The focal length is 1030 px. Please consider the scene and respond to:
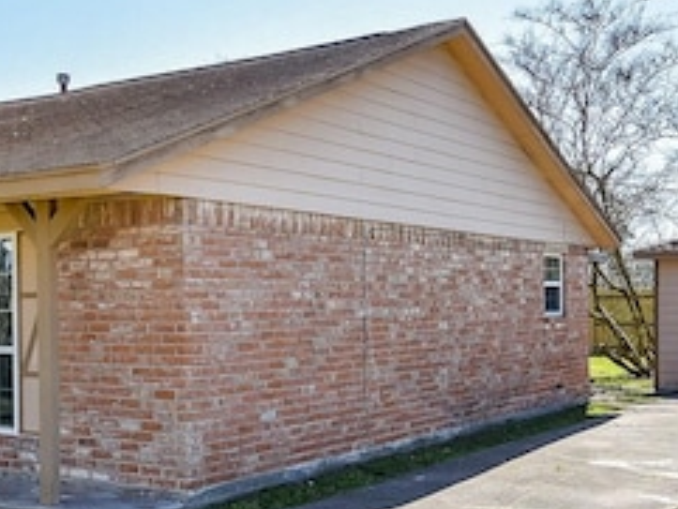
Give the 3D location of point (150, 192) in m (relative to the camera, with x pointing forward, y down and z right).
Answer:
(7.54, -0.46, -1.40)

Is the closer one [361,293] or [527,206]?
[361,293]

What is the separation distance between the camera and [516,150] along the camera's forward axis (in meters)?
13.9

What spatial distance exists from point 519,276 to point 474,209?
164 cm

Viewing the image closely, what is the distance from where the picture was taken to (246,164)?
8.58m

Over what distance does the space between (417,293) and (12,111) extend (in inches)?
211

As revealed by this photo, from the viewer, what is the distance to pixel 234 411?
836 centimetres

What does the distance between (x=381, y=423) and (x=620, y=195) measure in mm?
16374

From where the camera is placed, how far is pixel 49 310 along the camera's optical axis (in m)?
7.39

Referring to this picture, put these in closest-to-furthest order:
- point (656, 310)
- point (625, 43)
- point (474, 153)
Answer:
point (474, 153) < point (656, 310) < point (625, 43)

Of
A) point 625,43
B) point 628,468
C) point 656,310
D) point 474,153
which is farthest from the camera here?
point 625,43

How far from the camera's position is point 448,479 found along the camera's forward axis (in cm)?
933

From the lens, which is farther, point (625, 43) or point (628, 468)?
point (625, 43)

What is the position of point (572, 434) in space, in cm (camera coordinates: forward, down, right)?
(1241, 214, 272)

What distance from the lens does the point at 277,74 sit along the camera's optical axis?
1033 cm

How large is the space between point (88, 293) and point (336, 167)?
278 centimetres

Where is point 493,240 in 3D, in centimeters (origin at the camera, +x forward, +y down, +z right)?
(1318, -16, 190)

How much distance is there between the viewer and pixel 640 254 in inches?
741

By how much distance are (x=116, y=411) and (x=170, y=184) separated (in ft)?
6.36

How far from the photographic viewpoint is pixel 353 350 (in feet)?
33.1

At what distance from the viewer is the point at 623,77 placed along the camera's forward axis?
2487 cm

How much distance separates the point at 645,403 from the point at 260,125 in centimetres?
1018

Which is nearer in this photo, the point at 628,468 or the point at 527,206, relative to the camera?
the point at 628,468
